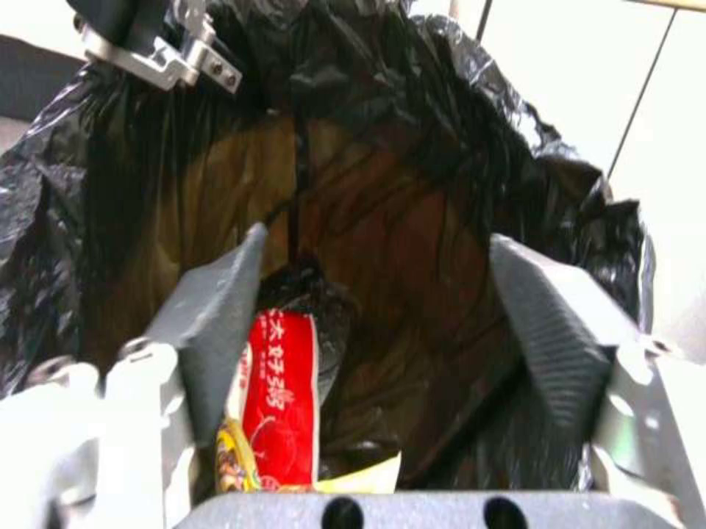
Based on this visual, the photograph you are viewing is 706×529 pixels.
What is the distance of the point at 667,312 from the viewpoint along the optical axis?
1.080 meters

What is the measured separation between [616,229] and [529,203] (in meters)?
0.047

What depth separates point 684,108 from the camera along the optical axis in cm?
102.7

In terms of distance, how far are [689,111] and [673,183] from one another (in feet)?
0.505

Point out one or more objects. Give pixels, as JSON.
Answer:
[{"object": "red packet", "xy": [284, 396]}]

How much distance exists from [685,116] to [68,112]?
1414 millimetres

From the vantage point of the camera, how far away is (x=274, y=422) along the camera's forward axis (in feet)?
0.956

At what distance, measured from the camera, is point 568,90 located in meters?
1.189

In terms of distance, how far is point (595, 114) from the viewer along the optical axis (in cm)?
115.0

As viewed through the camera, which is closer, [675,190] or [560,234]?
[560,234]

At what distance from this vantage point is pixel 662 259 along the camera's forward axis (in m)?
1.063

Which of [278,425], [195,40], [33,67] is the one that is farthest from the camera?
[33,67]

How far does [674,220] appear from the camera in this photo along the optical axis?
1.054 meters

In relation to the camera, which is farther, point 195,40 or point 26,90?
point 26,90

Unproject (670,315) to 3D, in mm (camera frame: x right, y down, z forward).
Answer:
(961, 112, 1077)

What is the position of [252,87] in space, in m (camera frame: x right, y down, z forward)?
(-0.062, -0.083, 0.220)

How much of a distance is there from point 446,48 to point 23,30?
864mm

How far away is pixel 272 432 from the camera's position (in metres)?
0.289
